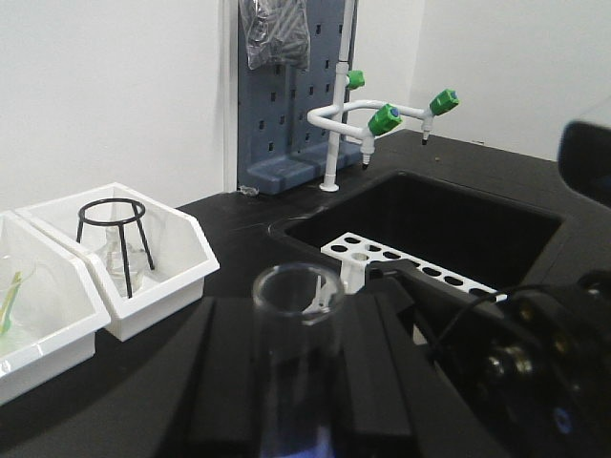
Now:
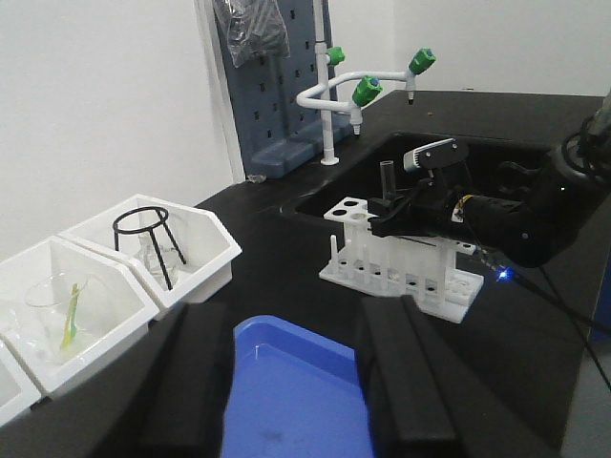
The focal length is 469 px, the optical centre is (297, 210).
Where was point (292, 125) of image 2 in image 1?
[296, 143]
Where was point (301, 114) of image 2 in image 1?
[307, 134]
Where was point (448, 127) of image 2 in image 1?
[455, 176]
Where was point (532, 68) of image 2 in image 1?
[547, 133]
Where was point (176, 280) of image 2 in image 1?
[138, 286]
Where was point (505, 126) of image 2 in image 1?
[513, 186]
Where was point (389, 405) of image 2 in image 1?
on the gripper
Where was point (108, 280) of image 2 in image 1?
[59, 273]
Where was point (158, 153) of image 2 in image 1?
[149, 143]
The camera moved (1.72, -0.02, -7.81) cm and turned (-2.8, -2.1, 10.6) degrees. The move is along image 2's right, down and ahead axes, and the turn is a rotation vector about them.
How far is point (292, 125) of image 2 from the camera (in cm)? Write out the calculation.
In image 1: (296, 143)
Lens distortion: small
With the camera's turn undone = (296, 143) rotated by (2.8, 2.1, -10.6) degrees = (299, 119)
Shift in x = 299 - 292 = 7 px, too small to triangulate
Depth by eye ≈ 120.6 cm
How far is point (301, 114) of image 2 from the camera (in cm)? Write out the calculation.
In image 1: (307, 134)
Lens distortion: small
With the camera's turn undone = (307, 134) rotated by (2.8, 2.1, -10.6) degrees = (308, 108)
Shift in x = 308 - 301 = 7 px, too small to triangulate
Depth by eye ≈ 122.9 cm
